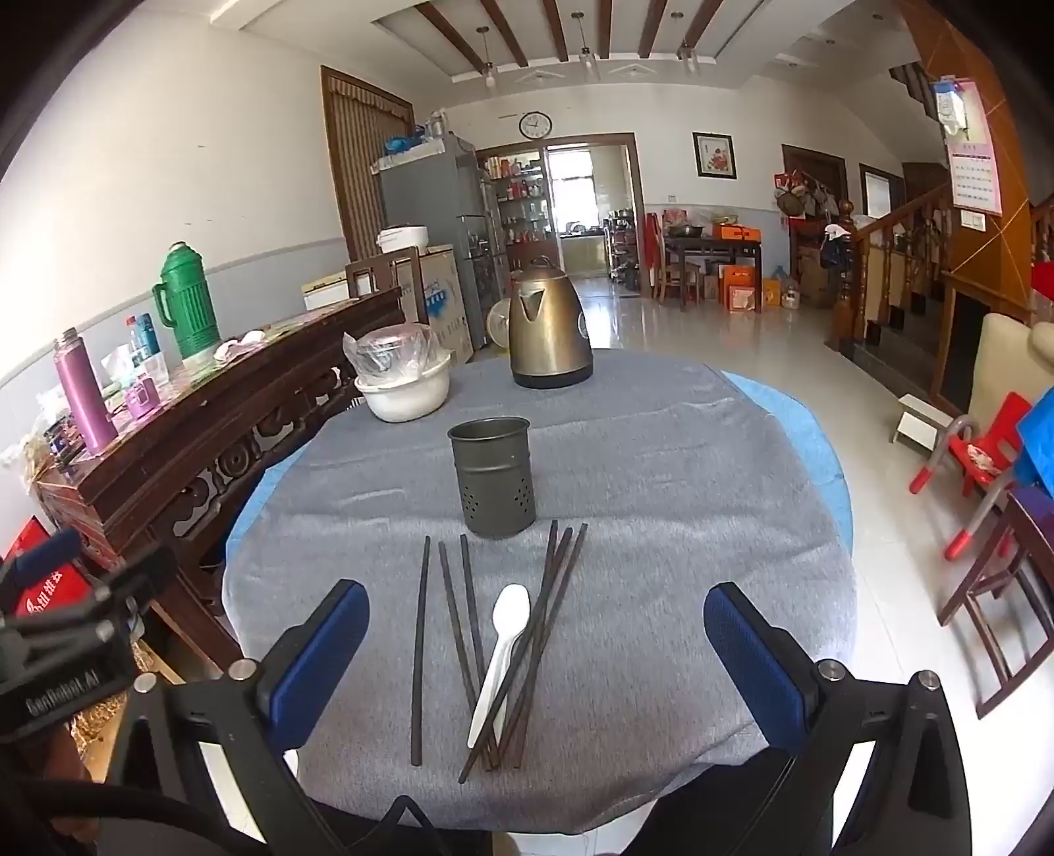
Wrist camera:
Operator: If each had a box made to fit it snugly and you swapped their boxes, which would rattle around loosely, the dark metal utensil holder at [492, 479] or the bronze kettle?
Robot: the dark metal utensil holder
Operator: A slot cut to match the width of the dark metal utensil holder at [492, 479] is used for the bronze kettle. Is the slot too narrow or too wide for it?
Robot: too narrow
